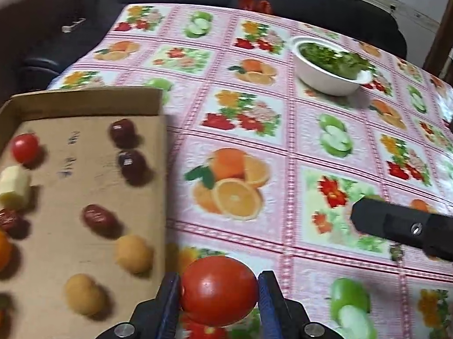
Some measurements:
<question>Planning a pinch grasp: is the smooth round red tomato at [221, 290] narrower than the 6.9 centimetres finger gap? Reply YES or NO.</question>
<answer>YES</answer>
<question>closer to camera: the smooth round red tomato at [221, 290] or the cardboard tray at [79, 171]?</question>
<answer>the smooth round red tomato</answer>
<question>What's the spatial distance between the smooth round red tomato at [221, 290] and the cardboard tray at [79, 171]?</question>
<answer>20.1 centimetres</answer>
